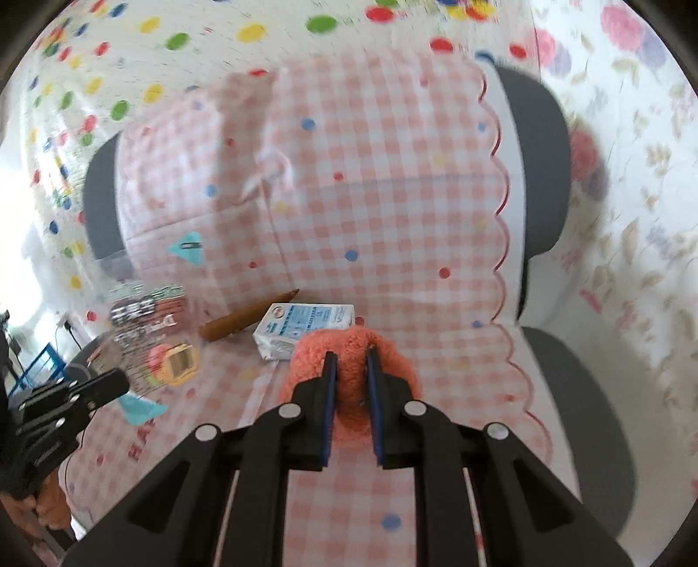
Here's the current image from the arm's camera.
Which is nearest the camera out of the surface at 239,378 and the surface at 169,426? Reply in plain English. The closer one is the surface at 169,426.
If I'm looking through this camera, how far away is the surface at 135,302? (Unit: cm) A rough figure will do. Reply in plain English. Roughly 15 cm.
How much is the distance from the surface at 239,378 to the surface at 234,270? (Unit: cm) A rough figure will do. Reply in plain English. 14 cm or so.
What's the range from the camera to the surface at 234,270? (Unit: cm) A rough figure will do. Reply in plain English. Around 33 cm.
